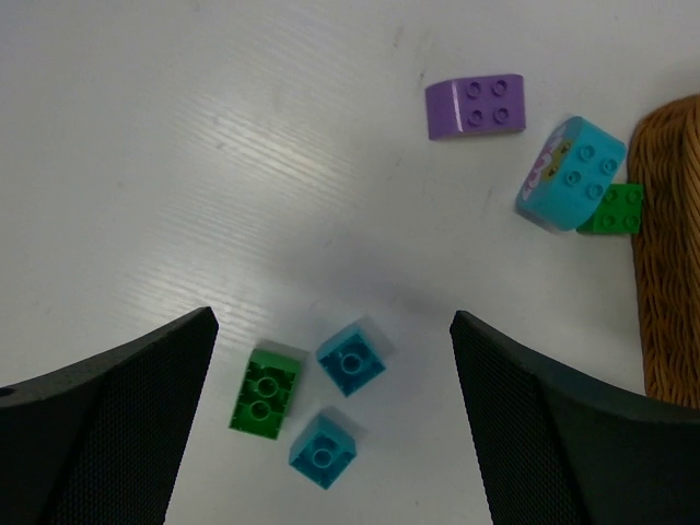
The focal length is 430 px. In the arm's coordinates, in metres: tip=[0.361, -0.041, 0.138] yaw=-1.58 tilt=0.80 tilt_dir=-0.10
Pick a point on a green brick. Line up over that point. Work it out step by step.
Green brick: pixel (265, 393)
Where the gripper would land: (322, 275)
Gap right in the picture ≈ -0.035 m
Gap up in the picture ≈ -0.071 m
Picture right, in the arm's axes = (cos(yaw), sin(yaw)) = (cos(-1.58), sin(-1.58)) = (-0.009, -1.000)
Picture up, in the arm's axes = (-sin(yaw), cos(yaw)) = (1.000, -0.009)
Move = gap right * picture right + gap up * picture up = -0.035 * (-0.009, -1.000) + (-0.071) * (1.000, -0.009) = (-0.071, 0.036) m
New position = tip + move = (0.361, -0.041) + (-0.071, 0.036) = (0.290, -0.005) m
Length of the move = sqrt((-0.071)^2 + 0.036^2) = 0.080 m
Lined up already (within 0.02 m)? 0.080 >= 0.02, so no
